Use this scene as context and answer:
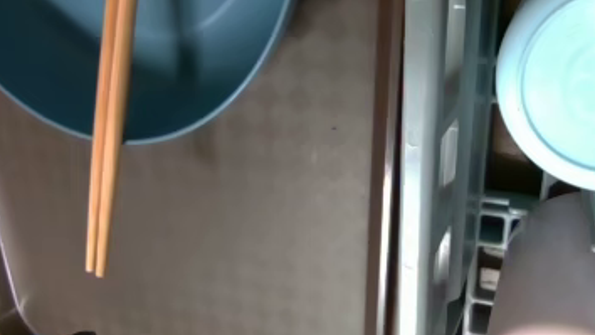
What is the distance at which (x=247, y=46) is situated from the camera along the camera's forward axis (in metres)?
0.26

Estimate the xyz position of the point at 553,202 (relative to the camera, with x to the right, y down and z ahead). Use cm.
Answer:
(10.2, 1.4, 20.7)

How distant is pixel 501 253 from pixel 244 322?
0.554 ft

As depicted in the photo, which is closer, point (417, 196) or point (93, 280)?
point (417, 196)

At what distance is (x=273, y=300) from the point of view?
0.32 m

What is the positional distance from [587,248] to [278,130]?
15.8 centimetres

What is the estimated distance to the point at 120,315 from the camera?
0.38 metres

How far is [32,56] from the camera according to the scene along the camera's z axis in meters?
0.29

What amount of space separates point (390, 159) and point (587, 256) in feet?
0.35

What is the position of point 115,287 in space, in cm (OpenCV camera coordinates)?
(-11.9, 7.9, 37.5)

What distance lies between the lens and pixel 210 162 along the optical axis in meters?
0.30

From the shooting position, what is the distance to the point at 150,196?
0.33 metres

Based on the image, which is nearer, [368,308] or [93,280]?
[368,308]

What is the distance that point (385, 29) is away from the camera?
0.24 m

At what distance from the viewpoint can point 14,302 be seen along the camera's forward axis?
1.393ft

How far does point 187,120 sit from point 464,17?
0.438 ft

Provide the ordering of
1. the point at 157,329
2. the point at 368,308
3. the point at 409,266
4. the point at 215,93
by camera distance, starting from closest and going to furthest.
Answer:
the point at 409,266 < the point at 215,93 < the point at 368,308 < the point at 157,329

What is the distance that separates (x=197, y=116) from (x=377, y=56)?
84 millimetres

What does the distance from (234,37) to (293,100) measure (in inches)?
1.58

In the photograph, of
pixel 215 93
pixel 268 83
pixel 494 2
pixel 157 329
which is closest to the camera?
pixel 494 2

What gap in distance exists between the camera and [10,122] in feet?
1.17

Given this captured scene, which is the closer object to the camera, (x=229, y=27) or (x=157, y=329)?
(x=229, y=27)

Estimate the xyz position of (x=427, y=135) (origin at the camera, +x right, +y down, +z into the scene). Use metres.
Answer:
(0.036, -0.009, 0.147)
